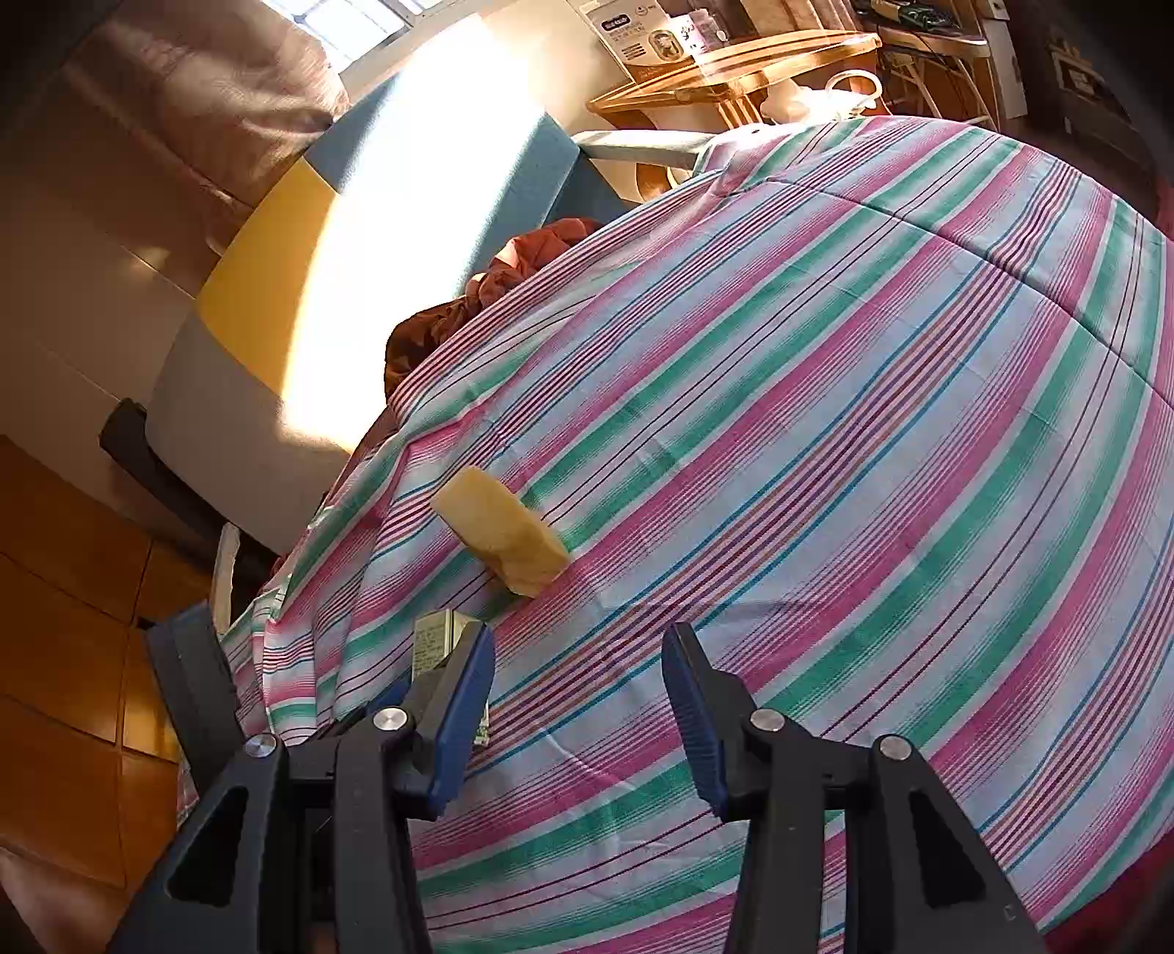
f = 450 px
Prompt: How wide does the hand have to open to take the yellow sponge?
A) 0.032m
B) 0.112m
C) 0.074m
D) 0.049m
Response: A) 0.032m

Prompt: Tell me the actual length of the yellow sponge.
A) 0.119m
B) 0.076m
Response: B) 0.076m

